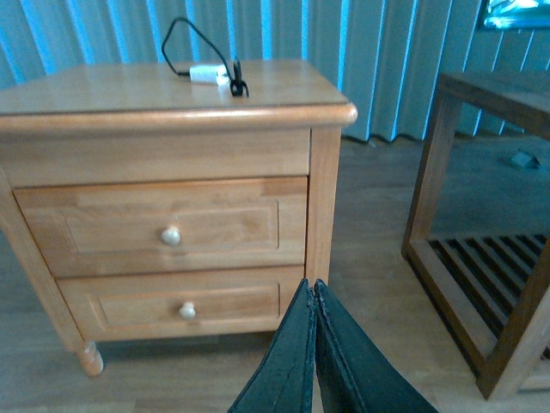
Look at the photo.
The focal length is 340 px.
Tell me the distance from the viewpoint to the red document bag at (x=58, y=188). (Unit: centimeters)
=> not visible
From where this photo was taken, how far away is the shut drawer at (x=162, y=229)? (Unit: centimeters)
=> ~46.5 cm
